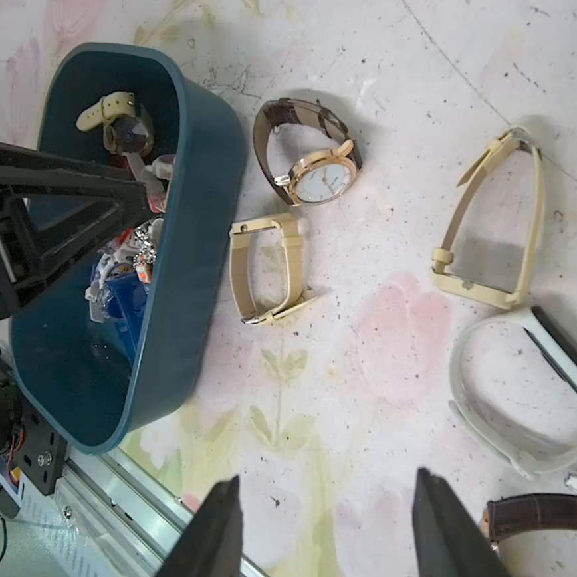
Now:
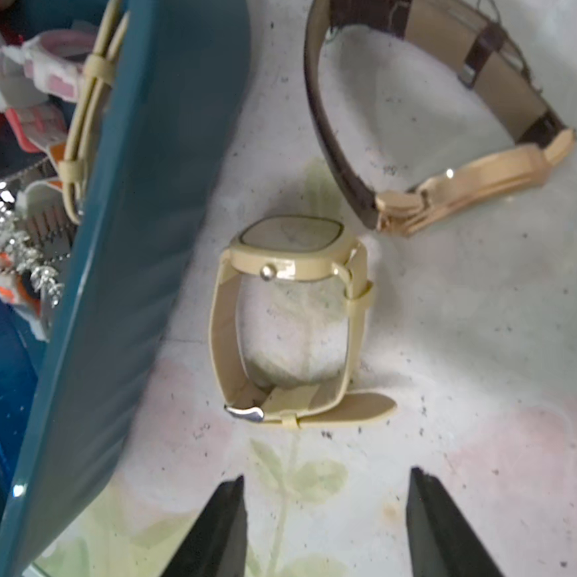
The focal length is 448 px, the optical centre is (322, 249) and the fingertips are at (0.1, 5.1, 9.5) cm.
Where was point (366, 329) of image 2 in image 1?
[305, 265]
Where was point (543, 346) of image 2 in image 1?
[383, 251]
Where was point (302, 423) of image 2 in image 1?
[277, 318]
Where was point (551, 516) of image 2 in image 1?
[405, 347]
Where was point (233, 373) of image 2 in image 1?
[247, 305]
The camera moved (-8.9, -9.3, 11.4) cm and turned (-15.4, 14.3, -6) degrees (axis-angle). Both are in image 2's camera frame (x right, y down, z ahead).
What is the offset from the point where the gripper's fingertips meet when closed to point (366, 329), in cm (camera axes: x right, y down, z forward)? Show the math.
Same point in image 1: (305, 265)
Lens distortion: small
Corrected for the turn = (305, 265) rotated by (15.4, -14.3, 6) degrees = (192, 132)
Shift in y = 132 - 329 = -197 px
Pixels from centre = 132 - 249 = -117 px
Depth = (focal length * move down - pixels from centre * move ahead) / shift = (448 * (-9.3) - (-117) * 11.4) / (-197) = (-4166.4 - (-1333.8)) / (-197) = -2832.6 / (-197) = 14.4 cm
Right of the camera: about 1.4 cm
Down from the camera: about 2.4 cm
From the fingertips = (right, down, depth) - fingertips = (1.4, 2.4, 14.4) - (0.1, 5.1, 9.5) = (1.3, -2.7, 4.9) cm
Would closing now pinch that exact spot? no
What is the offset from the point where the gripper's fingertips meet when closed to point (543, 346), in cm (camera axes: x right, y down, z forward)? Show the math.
Same point in image 1: (383, 251)
Lens distortion: small
Corrected for the turn = (383, 251) rotated by (15.4, -14.3, 6) degrees = (276, 128)
Shift in x = 276 - 543 = -267 px
Pixels from centre = 276 - 322 = -46 px
Depth = (focal length * move right - pixels from centre * move ahead) / shift = (448 * (-8.9) - (-46) * 11.4) / (-267) = (-3987.2 - (-524.4)) / (-267) = -3462.8 / (-267) = 13.0 cm
Right of the camera: about 6.4 cm
Down from the camera: about 2.6 cm
From the fingertips = (right, down, depth) - fingertips = (6.4, 2.6, 13.0) - (0.1, 5.1, 9.5) = (6.3, -2.5, 3.5) cm
Would closing now pinch that exact spot? no
